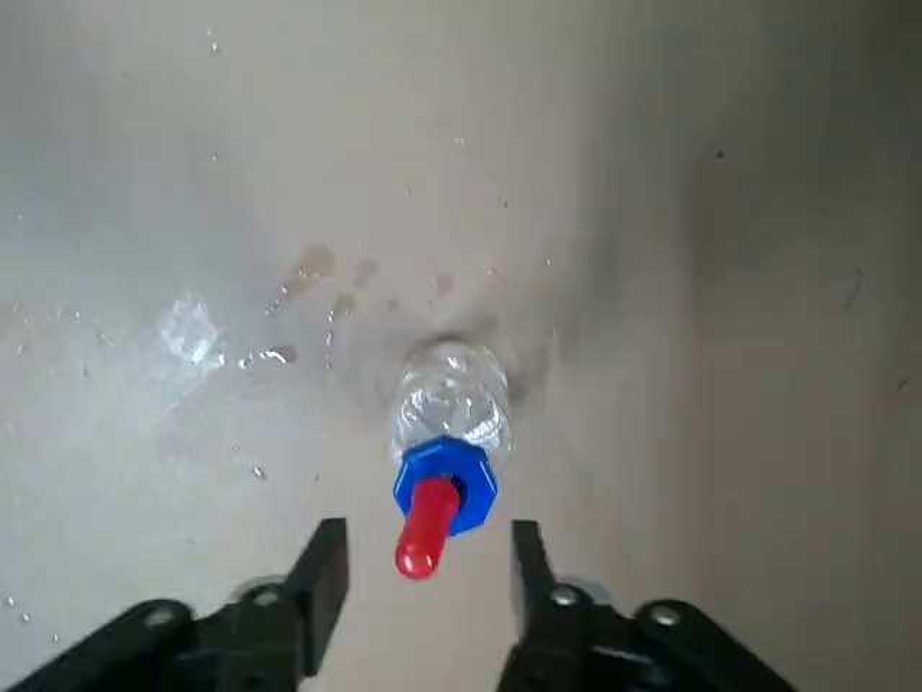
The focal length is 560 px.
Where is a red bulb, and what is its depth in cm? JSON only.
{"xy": [421, 529], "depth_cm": 16.4}
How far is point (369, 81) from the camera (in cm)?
25.7
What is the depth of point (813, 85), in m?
0.25
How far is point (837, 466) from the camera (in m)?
0.30
